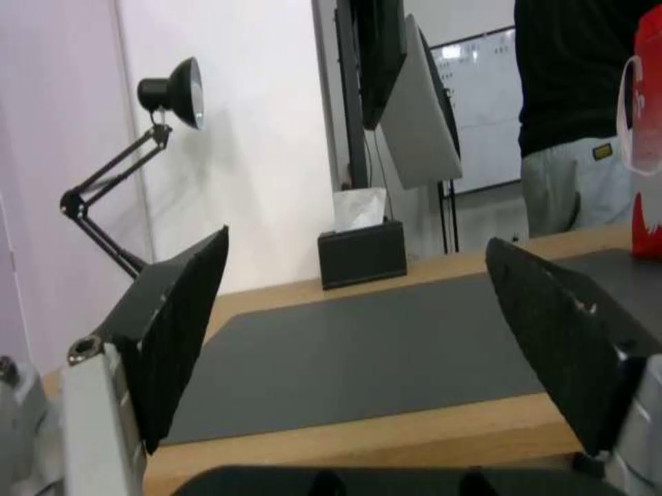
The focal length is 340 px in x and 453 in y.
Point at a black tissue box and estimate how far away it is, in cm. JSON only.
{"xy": [362, 255], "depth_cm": 77.5}
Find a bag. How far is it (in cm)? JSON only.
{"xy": [642, 147], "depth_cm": 48.3}
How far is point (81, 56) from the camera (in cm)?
93.4
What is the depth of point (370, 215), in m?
0.826
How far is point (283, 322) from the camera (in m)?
0.622
